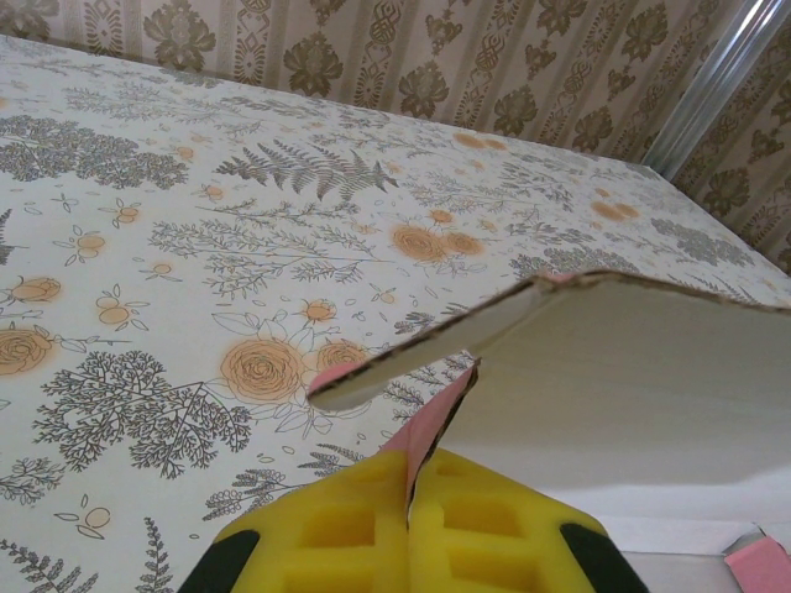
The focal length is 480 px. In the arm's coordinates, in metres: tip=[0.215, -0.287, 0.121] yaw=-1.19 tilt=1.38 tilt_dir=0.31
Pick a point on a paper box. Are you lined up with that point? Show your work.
Paper box: at (630, 395)
Where the gripper would land, going straight down: (408, 473)
Gap right in the image ≈ 0.037 m
Gap up in the image ≈ 0.009 m
Image right, in the arm's axes = (cos(yaw), sin(yaw)) = (cos(-1.19), sin(-1.19)) = (0.372, -0.928)
Image up, in the arm's axes = (-sin(yaw), cos(yaw)) = (0.928, 0.372)
Move = gap right × image right + gap up × image up = 0.037 × (0.372, -0.928) + 0.009 × (0.928, 0.372) = (0.022, -0.031) m
Target = tip + move = (0.215, -0.287) + (0.022, -0.031) = (0.237, -0.318) m
Length of the move = √(0.022² + (-0.031)²) = 0.038 m
Lined up (within 0.02 m)? 0.038 ≥ 0.02, so no
